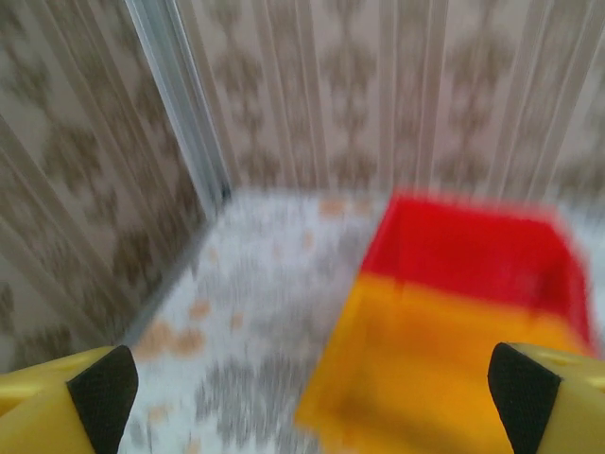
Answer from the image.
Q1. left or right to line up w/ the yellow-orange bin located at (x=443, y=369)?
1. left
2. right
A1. 2

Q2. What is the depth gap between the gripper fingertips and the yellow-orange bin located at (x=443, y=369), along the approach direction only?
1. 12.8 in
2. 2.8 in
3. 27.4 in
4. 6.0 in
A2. 4

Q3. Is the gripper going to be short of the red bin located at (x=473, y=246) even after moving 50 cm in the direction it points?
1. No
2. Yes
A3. 1

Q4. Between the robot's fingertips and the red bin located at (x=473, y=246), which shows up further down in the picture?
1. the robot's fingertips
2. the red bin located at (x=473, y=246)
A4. 1

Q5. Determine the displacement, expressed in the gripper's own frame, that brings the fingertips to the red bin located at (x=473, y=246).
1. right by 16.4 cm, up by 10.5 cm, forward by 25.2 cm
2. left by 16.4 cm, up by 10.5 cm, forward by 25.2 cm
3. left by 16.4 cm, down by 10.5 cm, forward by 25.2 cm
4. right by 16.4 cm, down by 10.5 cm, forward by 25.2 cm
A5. 4

